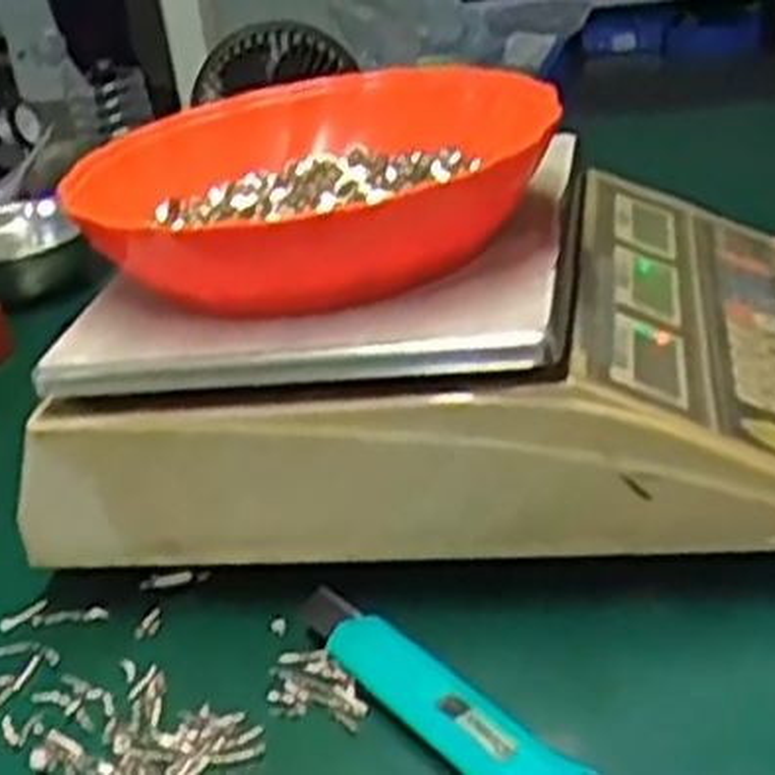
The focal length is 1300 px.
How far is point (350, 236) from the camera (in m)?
0.527
